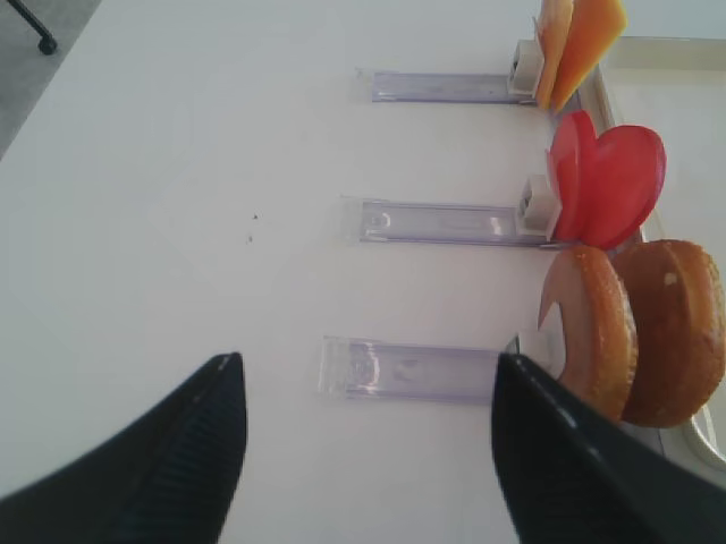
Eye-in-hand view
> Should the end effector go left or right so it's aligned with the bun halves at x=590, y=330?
right
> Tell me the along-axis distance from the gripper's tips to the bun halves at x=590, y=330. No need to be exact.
110 mm
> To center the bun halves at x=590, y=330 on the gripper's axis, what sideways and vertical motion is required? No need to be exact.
right by 99 mm, down by 53 mm
